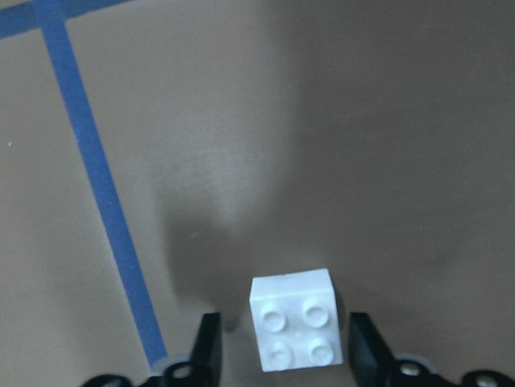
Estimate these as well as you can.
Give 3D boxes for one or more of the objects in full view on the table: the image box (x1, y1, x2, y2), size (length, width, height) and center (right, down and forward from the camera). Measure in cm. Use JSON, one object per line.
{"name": "white toy brick", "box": [249, 268, 343, 372], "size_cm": [3.3, 3.2, 2.2], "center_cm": [1.6, 5.1, 15.3]}

